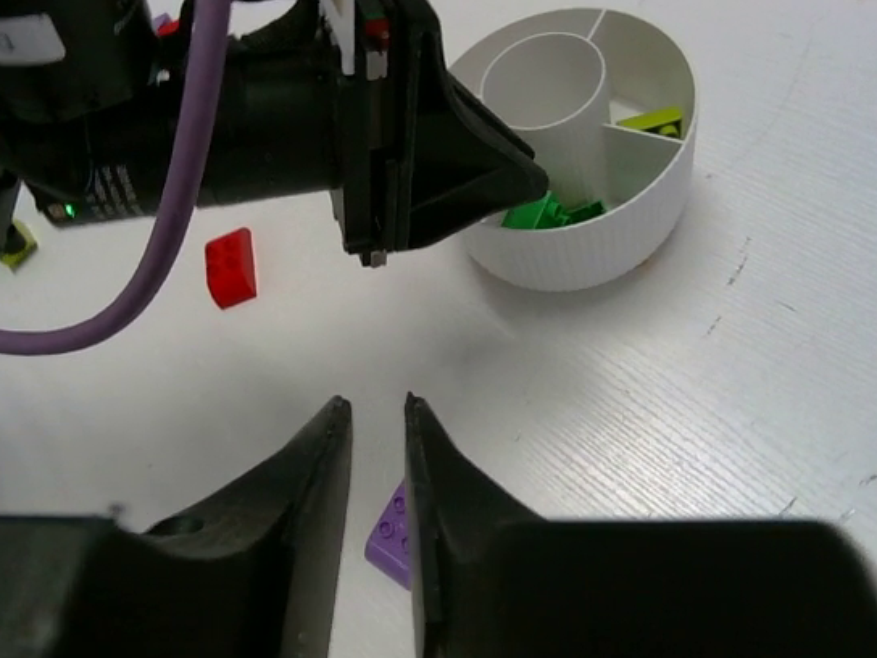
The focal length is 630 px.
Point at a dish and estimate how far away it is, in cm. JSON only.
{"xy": [582, 260], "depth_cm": 33.2}
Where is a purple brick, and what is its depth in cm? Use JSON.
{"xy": [392, 531], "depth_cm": 35.6}
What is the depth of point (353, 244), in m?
0.248
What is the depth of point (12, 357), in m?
0.559
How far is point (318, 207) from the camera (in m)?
0.495
